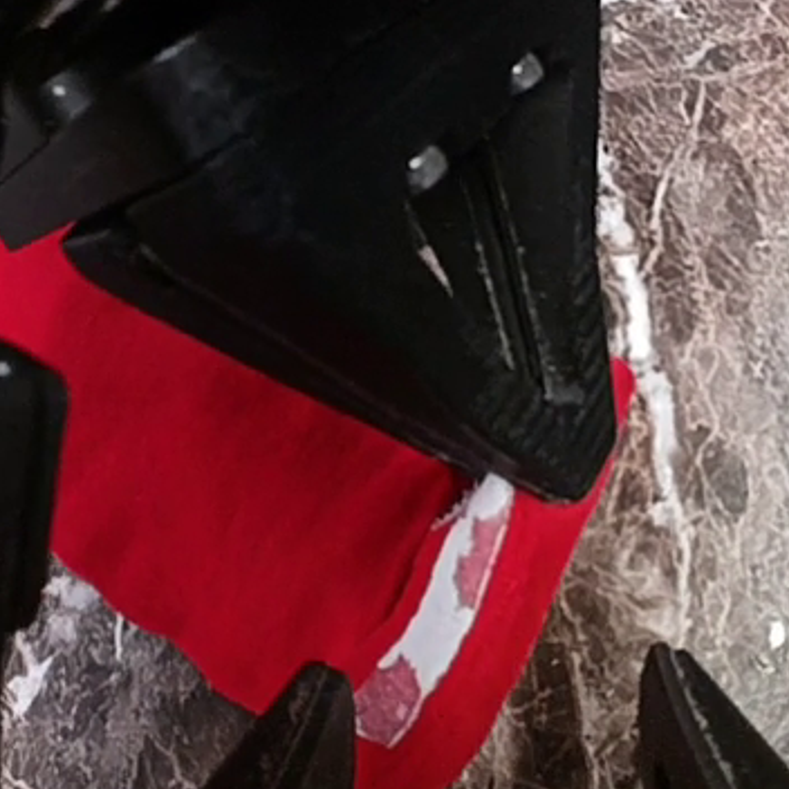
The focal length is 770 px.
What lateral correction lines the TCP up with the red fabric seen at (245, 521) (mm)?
50 mm left

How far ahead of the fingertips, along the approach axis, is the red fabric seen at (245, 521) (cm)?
5.3 cm

